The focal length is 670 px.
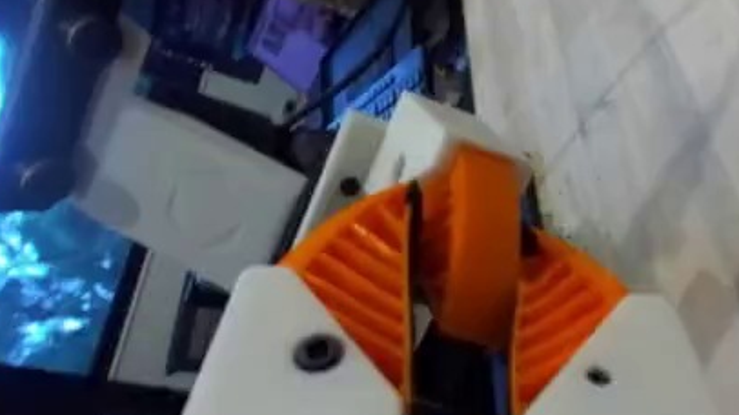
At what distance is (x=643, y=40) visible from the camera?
0.408 meters

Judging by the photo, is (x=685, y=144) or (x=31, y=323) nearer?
(x=685, y=144)

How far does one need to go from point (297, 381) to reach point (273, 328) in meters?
0.018

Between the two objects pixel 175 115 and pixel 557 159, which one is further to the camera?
pixel 557 159

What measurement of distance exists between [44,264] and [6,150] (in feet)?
10.736

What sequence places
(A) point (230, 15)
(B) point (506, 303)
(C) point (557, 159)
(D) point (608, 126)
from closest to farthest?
(B) point (506, 303) → (D) point (608, 126) → (C) point (557, 159) → (A) point (230, 15)

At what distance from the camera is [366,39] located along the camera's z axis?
0.962 metres

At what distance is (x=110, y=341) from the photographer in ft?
10.858

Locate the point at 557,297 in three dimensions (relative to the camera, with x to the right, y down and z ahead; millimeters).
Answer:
(47, 22, 161)

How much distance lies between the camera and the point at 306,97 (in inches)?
82.73

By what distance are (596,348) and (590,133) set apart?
1.058 ft

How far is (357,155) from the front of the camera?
246 millimetres

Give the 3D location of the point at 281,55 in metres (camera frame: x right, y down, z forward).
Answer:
(-0.265, -0.466, 2.064)

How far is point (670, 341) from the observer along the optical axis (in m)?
0.145

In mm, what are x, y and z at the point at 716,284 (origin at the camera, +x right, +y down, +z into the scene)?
(165, 37, 302)

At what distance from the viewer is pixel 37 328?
3229 mm

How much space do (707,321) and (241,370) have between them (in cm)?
25.0

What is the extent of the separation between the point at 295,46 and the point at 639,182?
175.1 centimetres

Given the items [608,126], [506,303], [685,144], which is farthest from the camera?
[608,126]

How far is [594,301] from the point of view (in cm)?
15.9

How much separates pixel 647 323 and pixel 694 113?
0.783 ft

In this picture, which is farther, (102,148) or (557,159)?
(557,159)

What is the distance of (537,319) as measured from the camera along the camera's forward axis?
0.514ft
